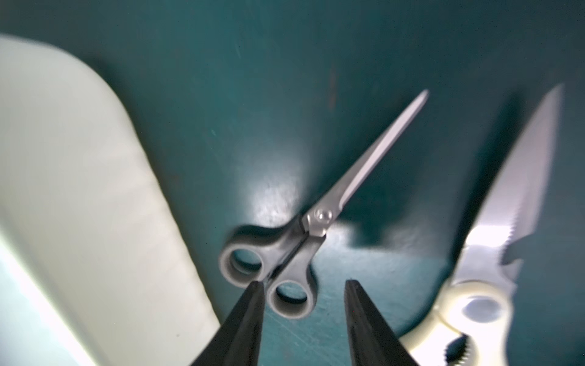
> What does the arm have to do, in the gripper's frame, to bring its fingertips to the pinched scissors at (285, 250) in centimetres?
left: 1 cm / up: 0 cm / forward: 3 cm
